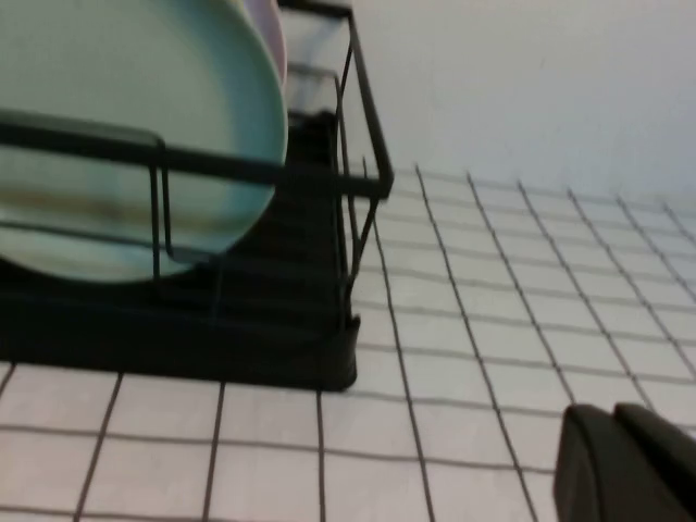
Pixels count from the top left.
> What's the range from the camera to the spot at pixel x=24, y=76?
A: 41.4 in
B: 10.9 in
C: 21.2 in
B: 10.9 in
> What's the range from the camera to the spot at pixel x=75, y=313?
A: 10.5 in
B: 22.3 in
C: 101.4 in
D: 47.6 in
A: 10.5 in
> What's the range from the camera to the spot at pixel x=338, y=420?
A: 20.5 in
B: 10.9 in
B: 10.9 in
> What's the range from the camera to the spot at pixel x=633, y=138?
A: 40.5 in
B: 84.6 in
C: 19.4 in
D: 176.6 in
C: 19.4 in
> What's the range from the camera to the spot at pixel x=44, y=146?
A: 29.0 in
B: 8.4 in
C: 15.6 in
B: 8.4 in
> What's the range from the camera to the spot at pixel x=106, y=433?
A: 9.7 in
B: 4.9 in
A: 9.7 in
